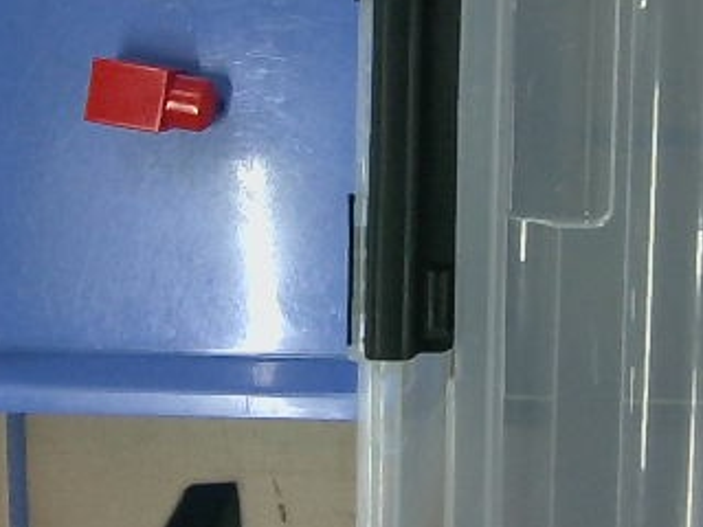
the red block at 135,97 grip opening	32 millimetres
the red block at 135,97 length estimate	60 millimetres
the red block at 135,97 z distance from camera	486 millimetres
